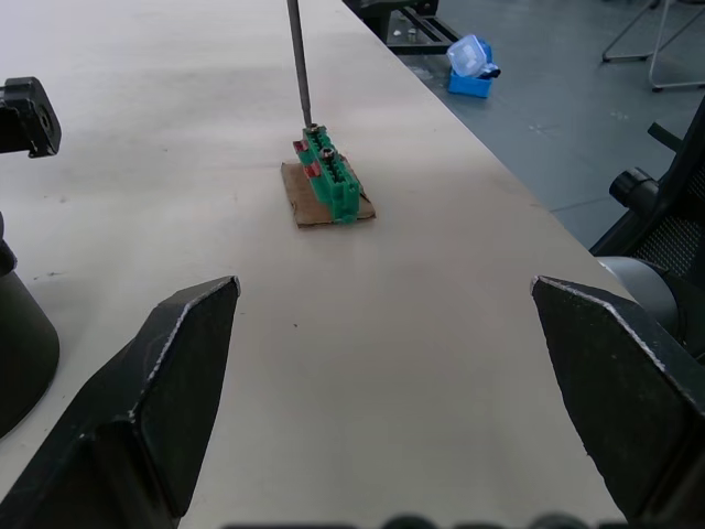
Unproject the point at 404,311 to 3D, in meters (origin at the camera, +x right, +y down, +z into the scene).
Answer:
(0.016, 0.014, 0.125)

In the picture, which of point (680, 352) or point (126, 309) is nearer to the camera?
point (680, 352)

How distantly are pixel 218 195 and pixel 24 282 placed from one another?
6.6cm

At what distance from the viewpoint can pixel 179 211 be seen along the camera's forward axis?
151 mm

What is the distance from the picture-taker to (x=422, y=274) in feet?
0.444

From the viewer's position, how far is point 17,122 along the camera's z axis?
0.081m

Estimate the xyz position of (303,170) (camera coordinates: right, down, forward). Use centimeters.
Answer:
(-1.8, -3.6, 16.4)

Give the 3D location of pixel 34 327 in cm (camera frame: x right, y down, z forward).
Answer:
(-7.6, 1.5, 10.2)

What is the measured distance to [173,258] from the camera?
5.33 inches

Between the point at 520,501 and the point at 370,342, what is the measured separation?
5.0 centimetres

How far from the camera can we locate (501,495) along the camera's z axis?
0.090 metres

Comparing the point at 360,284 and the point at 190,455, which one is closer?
the point at 190,455

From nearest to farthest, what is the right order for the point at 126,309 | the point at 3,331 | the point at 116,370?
1. the point at 116,370
2. the point at 3,331
3. the point at 126,309

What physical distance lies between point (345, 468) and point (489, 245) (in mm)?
89

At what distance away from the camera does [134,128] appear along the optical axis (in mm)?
190

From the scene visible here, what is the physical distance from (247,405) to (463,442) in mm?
51

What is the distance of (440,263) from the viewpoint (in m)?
0.139

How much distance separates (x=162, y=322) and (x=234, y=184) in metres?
0.103

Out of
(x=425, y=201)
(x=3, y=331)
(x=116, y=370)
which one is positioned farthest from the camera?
(x=425, y=201)

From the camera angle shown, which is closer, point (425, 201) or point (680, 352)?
point (680, 352)

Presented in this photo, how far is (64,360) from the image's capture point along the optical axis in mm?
110

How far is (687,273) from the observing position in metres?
0.440

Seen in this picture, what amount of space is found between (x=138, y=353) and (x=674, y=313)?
0.308 meters
